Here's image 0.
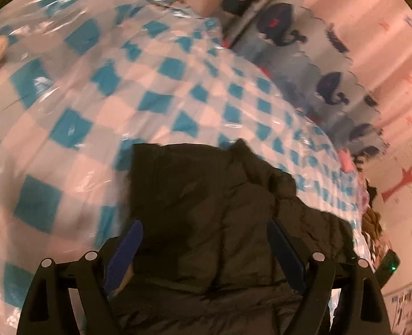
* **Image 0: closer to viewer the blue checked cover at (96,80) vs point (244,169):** blue checked cover at (96,80)
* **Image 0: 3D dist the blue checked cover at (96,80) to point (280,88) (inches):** 33.2
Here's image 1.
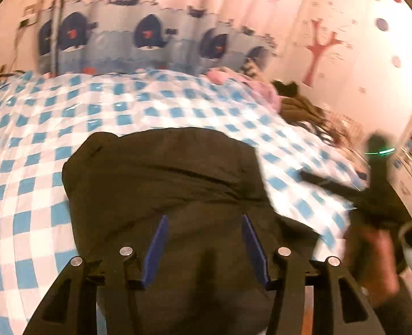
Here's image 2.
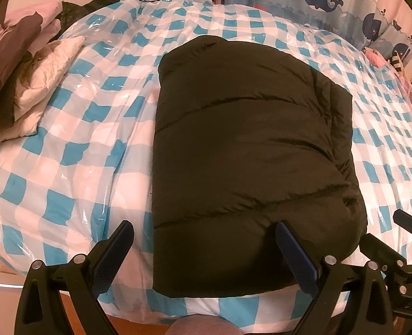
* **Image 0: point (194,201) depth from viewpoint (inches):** 8.3
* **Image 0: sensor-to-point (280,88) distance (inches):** 31.3
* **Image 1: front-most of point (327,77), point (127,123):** point (127,123)
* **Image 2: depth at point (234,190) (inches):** 5.2
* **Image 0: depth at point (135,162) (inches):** 8.2
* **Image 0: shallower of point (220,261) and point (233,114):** point (220,261)
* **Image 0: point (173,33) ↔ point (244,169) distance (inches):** 15.6
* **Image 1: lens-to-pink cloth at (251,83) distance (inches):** 41.9
